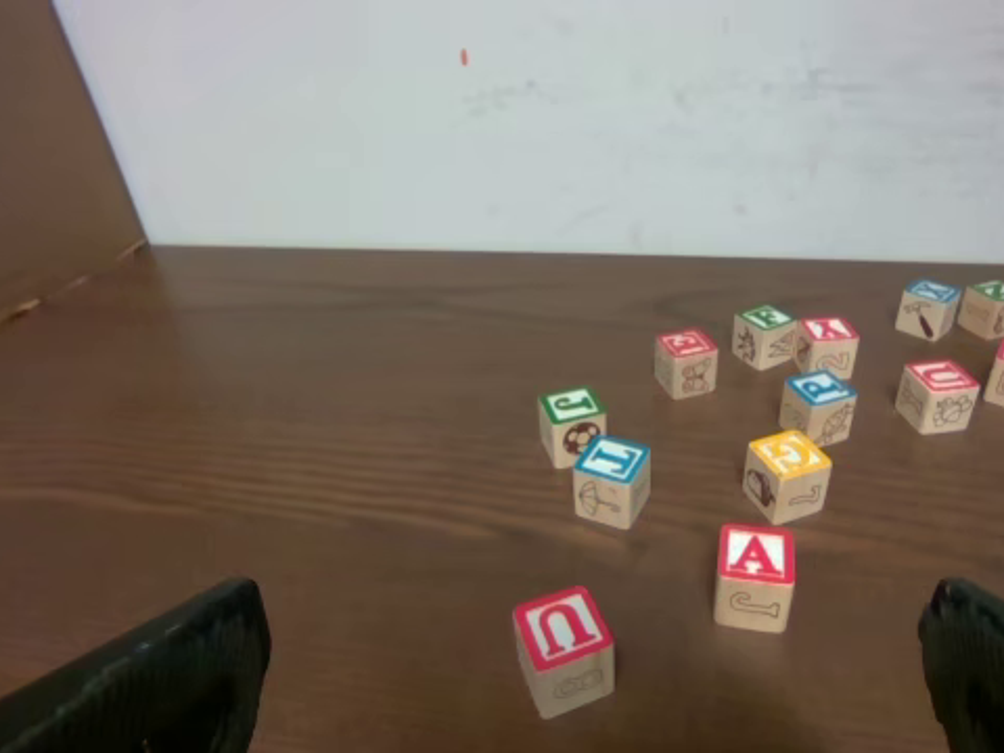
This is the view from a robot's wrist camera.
is the blue-edged cube at (613,473) thinner than 0.09 m across
Reply YES or NO. -> YES
the depth at the blue-edged cube at (613,473)? Round it. -> 0.32 m
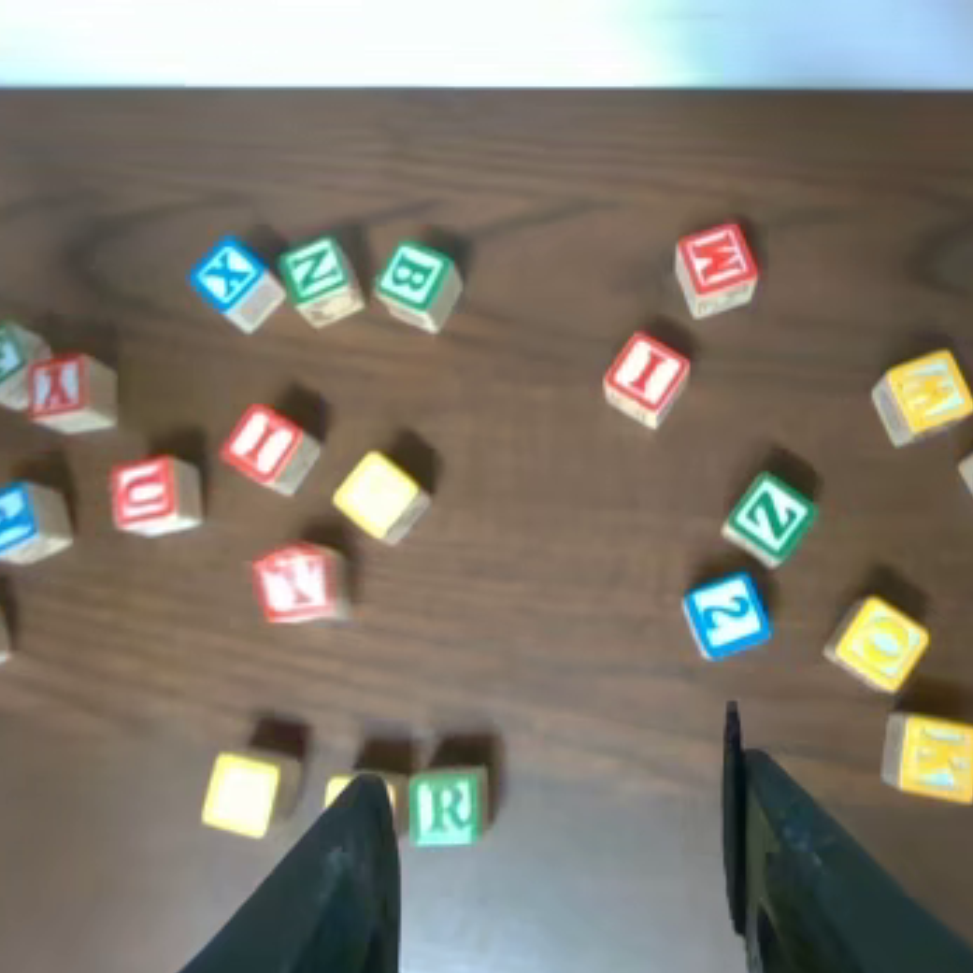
is the red-lettered cube at (646,377) thinner than 0.05 m across
Reply YES or NO. -> YES
the depth at the yellow cube at (926,761)? Round it. -> 0.37 m
